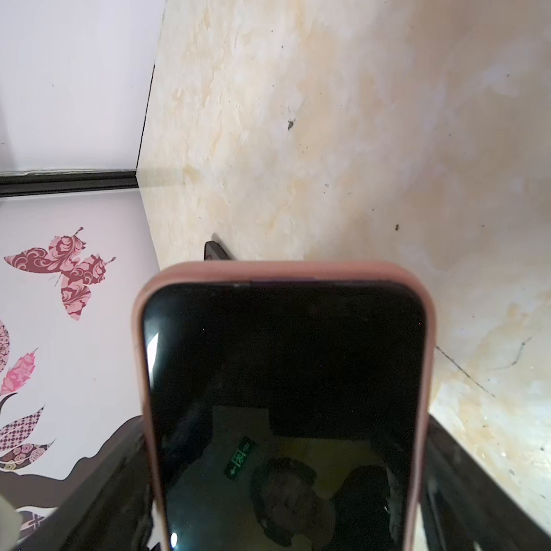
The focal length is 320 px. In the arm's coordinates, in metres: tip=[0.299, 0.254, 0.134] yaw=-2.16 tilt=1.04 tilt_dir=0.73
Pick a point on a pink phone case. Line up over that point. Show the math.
Pink phone case: pixel (429, 355)
Spot straight below the gripper: (281, 433)
Offset right in the picture ≈ 0.029 m
Offset up in the picture ≈ 0.031 m
Picture right, in the arm's axes = (cos(yaw), sin(yaw)) = (cos(-2.16), sin(-2.16)) = (-0.556, -0.831)
Picture up, in the arm's axes = (-sin(yaw), cos(yaw)) = (0.831, -0.556)
Move = offset right × picture right + offset up × picture up = 0.029 × (-0.556, -0.831) + 0.031 × (0.831, -0.556) = (0.010, -0.041) m
Goal = tip + move = (0.299, 0.254) + (0.010, -0.041) = (0.309, 0.213) m
Length of the move = √(0.010² + (-0.041)²) = 0.042 m
Lined up before moving (within 0.02 m)? 0.042 ≥ 0.02, so no
